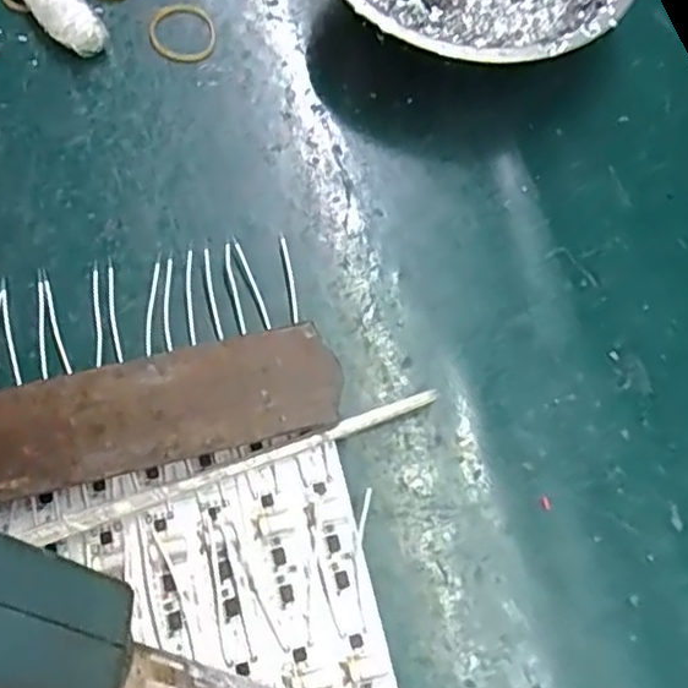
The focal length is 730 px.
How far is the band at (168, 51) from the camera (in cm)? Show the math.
Opposite edges: (148, 33), (216, 33)
Physical size: about 2.9 cm
Size in pixels = 216 - 148 = 68 px
Distance from the camera = focal length * physical size / size in pixels = 730 * 2.9 / 68 = 31.1 cm
